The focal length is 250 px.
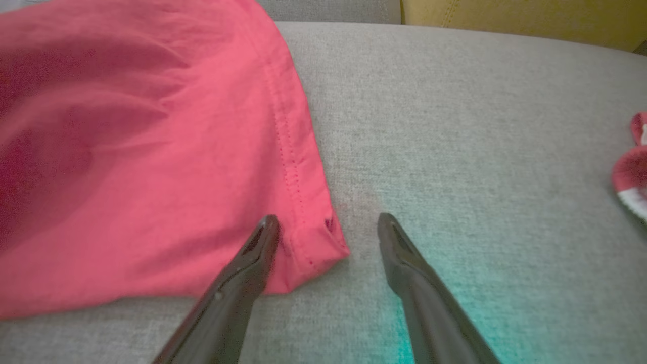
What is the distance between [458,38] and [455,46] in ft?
0.041

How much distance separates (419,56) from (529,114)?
75 millimetres

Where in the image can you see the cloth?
(152, 152)

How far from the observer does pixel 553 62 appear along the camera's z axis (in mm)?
165

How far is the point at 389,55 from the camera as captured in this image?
0.532 feet

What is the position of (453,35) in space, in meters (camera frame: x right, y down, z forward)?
(0.094, -0.122, 0.177)

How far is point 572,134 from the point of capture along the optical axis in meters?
0.131

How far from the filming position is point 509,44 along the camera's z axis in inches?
6.84

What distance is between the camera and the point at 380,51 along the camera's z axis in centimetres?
16.4

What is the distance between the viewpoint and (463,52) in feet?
0.548

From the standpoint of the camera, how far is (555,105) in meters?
0.143

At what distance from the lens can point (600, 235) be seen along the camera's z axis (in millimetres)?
100

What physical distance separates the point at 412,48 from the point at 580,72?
0.385 ft

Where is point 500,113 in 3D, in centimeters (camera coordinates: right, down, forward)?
(10.0, -5.0, 13.8)
